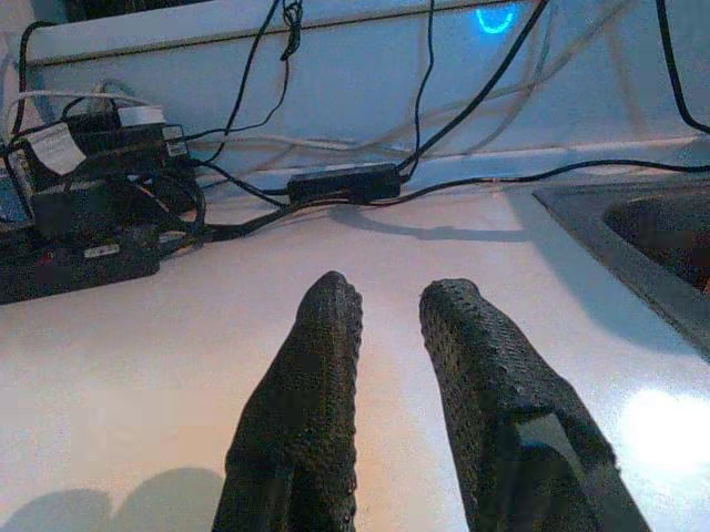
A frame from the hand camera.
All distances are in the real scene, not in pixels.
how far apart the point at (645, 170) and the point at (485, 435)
55.5 cm
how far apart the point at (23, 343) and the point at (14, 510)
15.2 cm
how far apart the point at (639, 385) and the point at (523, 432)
14.6 cm
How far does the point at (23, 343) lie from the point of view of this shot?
27.0 cm
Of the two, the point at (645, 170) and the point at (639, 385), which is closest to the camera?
the point at (639, 385)
